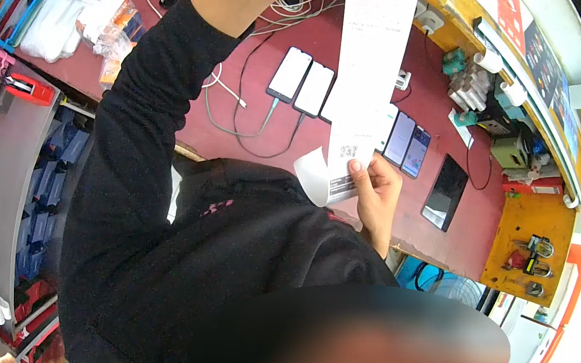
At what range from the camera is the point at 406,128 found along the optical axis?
2.539 ft

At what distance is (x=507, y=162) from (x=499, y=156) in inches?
1.96

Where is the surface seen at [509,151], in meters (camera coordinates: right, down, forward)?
(0.939, -0.122, 0.817)

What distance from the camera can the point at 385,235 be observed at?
33.7cm

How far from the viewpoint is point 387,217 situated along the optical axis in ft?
1.066

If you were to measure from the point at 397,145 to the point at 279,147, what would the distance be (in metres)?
0.375

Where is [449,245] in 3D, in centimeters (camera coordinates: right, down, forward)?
(62.4, 25.7, 86.2)

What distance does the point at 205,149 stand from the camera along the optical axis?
64.2 centimetres

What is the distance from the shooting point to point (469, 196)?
87.5 centimetres

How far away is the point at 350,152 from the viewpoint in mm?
304

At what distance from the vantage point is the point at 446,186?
2.785ft

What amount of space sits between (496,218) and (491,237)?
3.53 inches

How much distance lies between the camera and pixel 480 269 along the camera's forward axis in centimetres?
91.2

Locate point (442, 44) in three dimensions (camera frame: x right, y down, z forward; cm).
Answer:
(60.1, -53.8, 79.4)

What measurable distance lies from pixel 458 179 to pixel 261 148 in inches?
29.69

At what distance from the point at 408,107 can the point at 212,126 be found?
0.618 metres

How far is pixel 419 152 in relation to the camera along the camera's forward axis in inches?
31.05
